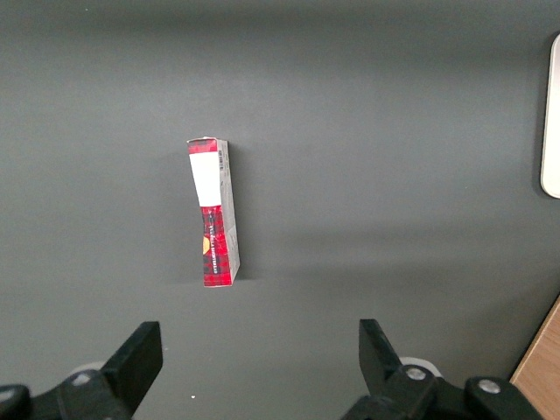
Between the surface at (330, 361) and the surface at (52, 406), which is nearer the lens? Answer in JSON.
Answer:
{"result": "surface at (52, 406)"}
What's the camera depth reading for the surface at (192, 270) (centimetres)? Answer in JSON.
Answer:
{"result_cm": 55.6}
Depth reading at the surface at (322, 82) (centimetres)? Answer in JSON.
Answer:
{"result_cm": 49.7}
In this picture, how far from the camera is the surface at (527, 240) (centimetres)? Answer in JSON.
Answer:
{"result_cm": 54.2}
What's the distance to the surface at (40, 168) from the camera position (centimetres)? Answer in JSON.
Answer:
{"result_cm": 51.9}
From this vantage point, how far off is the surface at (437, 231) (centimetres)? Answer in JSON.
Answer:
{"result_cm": 53.9}
